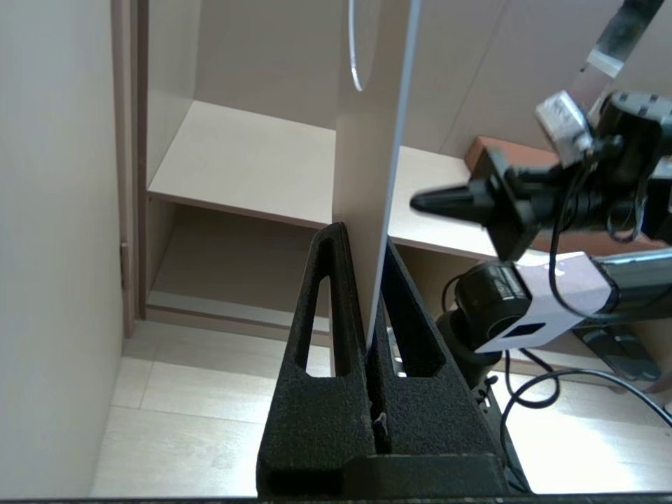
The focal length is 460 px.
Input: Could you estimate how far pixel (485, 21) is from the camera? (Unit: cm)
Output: About 106.7 centimeters.
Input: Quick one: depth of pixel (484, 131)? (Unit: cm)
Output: Roughly 125.7 centimeters from the viewpoint.
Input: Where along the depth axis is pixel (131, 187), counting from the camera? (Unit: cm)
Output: I'd estimate 84.9 centimeters.
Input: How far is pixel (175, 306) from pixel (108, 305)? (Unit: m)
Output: Around 0.284 meters.
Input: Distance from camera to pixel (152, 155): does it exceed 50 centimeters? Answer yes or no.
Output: Yes.
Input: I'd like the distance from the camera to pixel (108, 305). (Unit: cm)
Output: Approximately 83.6 centimeters.
